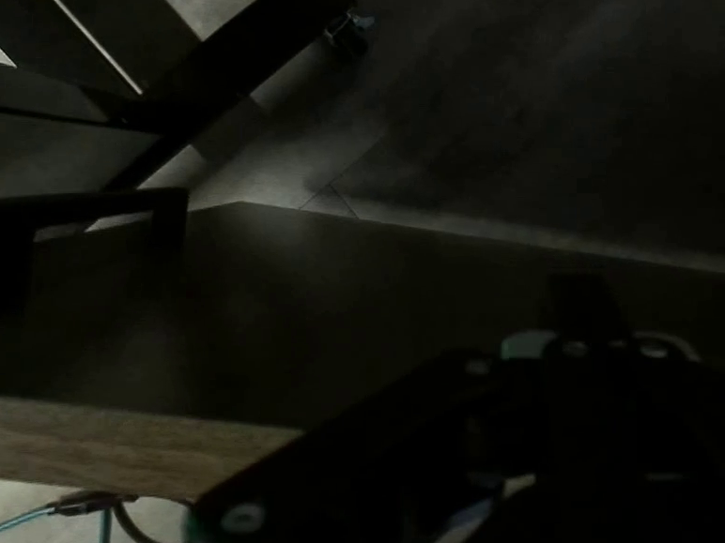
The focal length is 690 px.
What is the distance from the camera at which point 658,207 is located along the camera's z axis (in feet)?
3.166

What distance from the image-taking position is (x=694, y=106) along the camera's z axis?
3.081ft

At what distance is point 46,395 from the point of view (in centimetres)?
16.0

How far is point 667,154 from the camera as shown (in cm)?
95.2

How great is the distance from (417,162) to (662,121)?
360mm

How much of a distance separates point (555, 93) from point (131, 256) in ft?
2.461

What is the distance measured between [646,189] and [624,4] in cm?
26.4

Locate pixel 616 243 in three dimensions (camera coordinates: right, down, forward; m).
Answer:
(0.373, -0.041, 0.976)

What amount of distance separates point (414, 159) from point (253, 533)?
899 mm

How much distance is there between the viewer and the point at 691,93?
36.86 inches

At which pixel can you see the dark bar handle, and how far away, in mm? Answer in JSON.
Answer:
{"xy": [169, 218], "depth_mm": 397}

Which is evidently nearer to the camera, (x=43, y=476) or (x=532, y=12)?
(x=43, y=476)

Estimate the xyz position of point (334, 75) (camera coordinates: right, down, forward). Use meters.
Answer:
(-0.036, -0.268, 0.942)

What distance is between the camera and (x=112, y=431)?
157 mm

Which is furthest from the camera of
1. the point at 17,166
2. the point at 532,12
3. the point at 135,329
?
the point at 532,12

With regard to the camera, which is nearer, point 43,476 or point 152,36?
point 43,476

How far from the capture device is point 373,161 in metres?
0.962

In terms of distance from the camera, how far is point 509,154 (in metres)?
0.957
